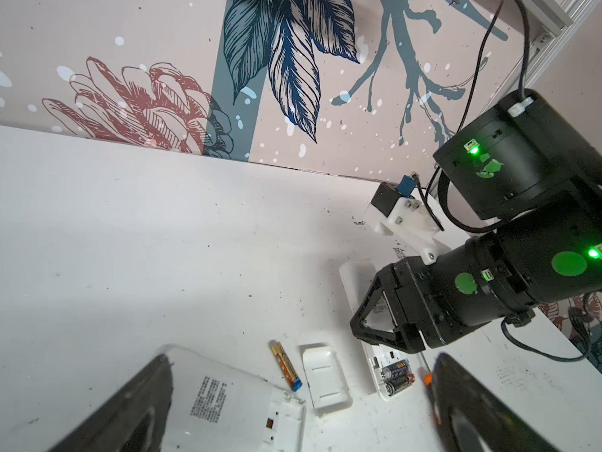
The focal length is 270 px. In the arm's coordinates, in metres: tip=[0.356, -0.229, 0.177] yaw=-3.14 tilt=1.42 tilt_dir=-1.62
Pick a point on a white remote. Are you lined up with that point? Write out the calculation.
White remote: at (235, 401)
Spot straight below the gripper: below the image
Error right in the image ~ 0.005 m
Error up in the image ~ 0.044 m
Image right, in the arm's axes = (cos(yaw), sin(yaw)) = (cos(-3.14), sin(-3.14)) = (-1.000, -0.002)
Image up, in the arm's axes = (-sin(yaw), cos(yaw)) = (0.002, -1.000)
Move = error right * image right + error up * image up = 0.005 * (-1.000, -0.002) + 0.044 * (0.002, -1.000) = (-0.005, -0.044) m
New position = tip + move = (0.356, -0.229) + (-0.005, -0.044) = (0.351, -0.273) m
Distance to move = sqrt((-0.005)**2 + (-0.044)**2) = 0.044 m
Lined up (within 0.02 m)? 0.044 >= 0.02, so no
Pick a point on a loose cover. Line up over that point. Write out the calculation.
Loose cover: at (323, 376)
Spot straight below the gripper: below the image
Error right in the image ~ 0.090 m
Error up in the image ~ 0.081 m
Image right, in the arm's axes = (cos(yaw), sin(yaw)) = (cos(-3.14), sin(-3.14)) = (-1.000, -0.002)
Image up, in the arm's axes = (-sin(yaw), cos(yaw)) = (0.002, -1.000)
Move = error right * image right + error up * image up = 0.090 * (-1.000, -0.002) + 0.081 * (0.002, -1.000) = (-0.090, -0.081) m
New position = tip + move = (0.356, -0.229) + (-0.090, -0.081) = (0.266, -0.310) m
Distance to move = sqrt((-0.090)**2 + (-0.081)**2) = 0.121 m
Lined up before the move (within 0.02 m)? 0.121 >= 0.02, so no
